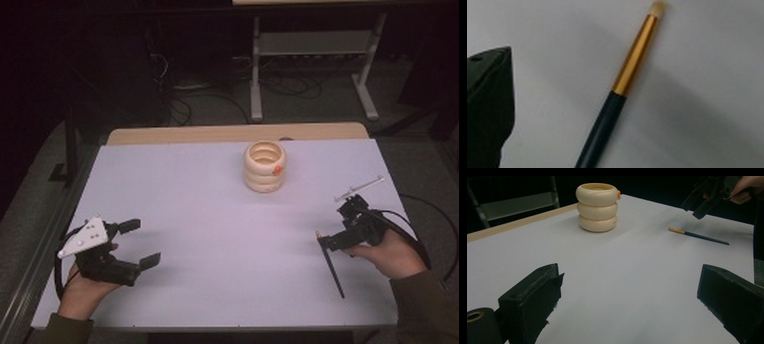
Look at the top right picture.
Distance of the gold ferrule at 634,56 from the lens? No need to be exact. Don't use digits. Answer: fifteen centimetres
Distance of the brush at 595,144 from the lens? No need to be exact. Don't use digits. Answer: fifteen centimetres
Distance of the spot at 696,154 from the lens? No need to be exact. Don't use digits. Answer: fifteen centimetres
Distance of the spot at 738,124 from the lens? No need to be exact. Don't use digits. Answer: fifteen centimetres
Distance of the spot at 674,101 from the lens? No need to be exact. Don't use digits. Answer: fifteen centimetres
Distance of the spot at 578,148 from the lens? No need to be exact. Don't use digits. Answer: sixteen centimetres
